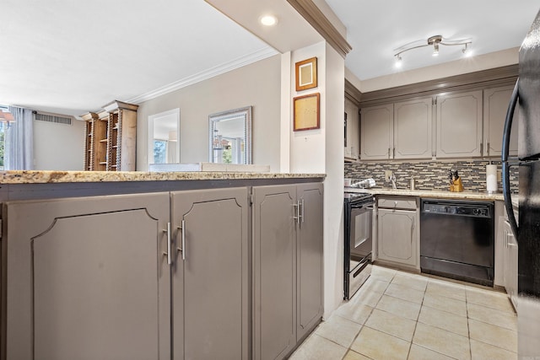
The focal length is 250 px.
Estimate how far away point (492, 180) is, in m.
2.857
